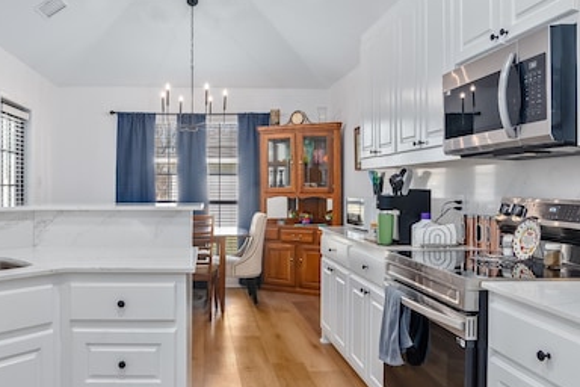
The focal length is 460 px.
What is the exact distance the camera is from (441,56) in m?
2.59

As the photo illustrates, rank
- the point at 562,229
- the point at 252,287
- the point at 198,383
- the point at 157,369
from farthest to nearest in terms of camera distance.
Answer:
the point at 252,287 → the point at 198,383 → the point at 562,229 → the point at 157,369

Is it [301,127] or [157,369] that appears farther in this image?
[301,127]

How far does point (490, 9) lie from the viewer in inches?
86.5

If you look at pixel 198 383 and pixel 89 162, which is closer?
pixel 198 383

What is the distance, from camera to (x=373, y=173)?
4188 mm

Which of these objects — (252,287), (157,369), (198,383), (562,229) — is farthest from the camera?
(252,287)

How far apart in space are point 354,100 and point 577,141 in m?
3.34

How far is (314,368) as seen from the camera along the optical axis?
3175 millimetres

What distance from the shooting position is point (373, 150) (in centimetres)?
357

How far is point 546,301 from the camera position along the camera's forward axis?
55.2 inches

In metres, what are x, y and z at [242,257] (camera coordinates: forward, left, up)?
(4.81, 0.53, -0.68)

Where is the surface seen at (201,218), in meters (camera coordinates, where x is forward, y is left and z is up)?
(4.13, 0.83, -0.23)

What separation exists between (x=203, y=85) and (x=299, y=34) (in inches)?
64.1

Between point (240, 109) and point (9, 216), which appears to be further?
point (240, 109)

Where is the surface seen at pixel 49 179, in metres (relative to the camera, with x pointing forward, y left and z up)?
(5.11, 2.89, 0.17)

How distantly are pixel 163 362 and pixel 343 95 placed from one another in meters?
4.12

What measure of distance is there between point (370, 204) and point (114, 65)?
3177mm

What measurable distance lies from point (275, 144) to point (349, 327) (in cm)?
289

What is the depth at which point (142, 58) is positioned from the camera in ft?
16.0

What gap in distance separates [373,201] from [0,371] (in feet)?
11.3

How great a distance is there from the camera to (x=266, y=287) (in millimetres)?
5394

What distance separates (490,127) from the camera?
210 centimetres
